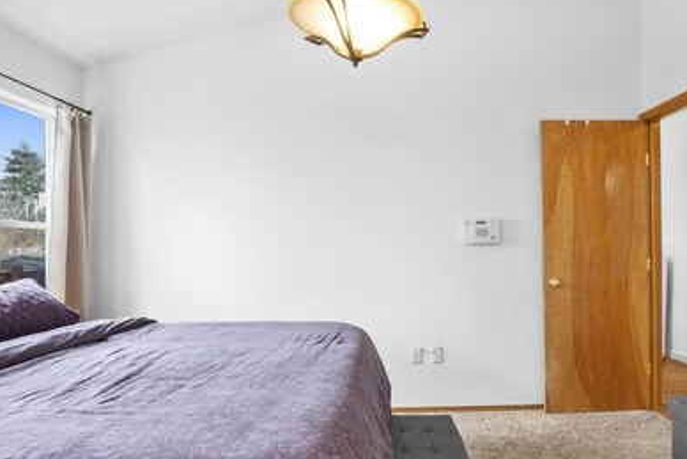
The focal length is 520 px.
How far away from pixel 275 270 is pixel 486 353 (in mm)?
1637

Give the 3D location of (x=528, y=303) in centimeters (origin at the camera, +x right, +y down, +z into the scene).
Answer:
(133, 53, 360)

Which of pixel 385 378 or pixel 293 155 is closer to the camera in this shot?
pixel 385 378

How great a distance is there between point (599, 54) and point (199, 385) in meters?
3.46

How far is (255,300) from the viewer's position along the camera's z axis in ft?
12.7

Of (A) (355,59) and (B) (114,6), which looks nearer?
(A) (355,59)

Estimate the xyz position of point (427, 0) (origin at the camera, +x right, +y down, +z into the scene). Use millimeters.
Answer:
(624, -1650, 3777)

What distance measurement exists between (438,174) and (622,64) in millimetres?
1520

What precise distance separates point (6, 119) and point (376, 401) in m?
3.13

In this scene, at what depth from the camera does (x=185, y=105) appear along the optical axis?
4.02 meters

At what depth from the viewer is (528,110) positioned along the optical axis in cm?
365

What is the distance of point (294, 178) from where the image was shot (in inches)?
152

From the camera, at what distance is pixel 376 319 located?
3740 mm

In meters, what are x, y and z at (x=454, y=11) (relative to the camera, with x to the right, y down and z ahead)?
(0.81, -1.57, 3.74)

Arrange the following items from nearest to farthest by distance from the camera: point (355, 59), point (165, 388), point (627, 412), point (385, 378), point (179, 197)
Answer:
point (165, 388), point (355, 59), point (385, 378), point (627, 412), point (179, 197)

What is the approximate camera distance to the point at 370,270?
3760 mm

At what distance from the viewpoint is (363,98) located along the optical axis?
381cm

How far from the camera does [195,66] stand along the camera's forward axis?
402 cm

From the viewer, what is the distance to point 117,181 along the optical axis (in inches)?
161

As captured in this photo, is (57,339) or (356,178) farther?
(356,178)

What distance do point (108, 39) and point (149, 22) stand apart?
36 cm

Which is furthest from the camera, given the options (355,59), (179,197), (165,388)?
(179,197)

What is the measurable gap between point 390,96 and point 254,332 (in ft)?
6.76
